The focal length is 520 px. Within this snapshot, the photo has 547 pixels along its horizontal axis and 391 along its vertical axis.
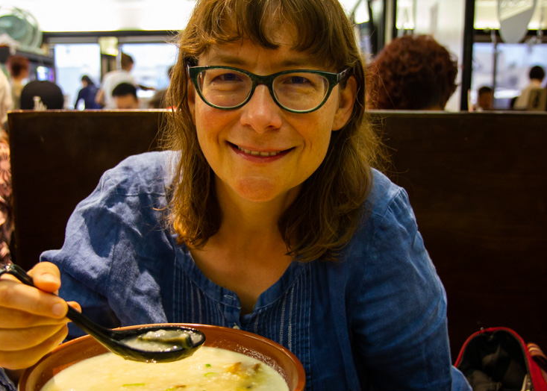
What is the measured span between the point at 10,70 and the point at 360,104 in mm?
5023

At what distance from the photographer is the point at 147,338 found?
668 millimetres

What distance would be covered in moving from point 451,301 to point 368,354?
3.11ft

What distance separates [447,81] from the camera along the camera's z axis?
8.59 feet

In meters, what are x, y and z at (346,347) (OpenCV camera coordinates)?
(0.14, 0.30, 1.02)

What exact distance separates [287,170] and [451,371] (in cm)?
52

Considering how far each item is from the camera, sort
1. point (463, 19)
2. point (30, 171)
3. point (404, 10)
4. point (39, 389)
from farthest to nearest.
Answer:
point (404, 10) > point (463, 19) > point (30, 171) > point (39, 389)

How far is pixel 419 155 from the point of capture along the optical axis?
180cm

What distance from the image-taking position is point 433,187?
181 centimetres

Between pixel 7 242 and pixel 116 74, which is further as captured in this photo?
pixel 116 74

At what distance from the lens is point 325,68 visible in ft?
3.16

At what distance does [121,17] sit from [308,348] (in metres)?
12.9

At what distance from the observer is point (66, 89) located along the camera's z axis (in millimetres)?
13352

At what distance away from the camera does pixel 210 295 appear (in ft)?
3.43

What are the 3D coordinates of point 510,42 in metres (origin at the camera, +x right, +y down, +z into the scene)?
(1.54, -0.99, 3.51)

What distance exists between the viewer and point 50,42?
12768mm

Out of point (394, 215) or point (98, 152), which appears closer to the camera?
point (394, 215)

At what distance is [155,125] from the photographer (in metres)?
1.77

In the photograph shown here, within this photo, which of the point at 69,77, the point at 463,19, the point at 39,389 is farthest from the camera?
the point at 69,77

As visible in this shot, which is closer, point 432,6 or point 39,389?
point 39,389

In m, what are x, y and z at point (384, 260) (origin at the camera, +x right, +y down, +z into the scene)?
(0.22, 0.13, 1.02)

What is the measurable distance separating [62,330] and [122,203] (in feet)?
1.47

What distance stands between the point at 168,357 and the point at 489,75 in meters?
12.3
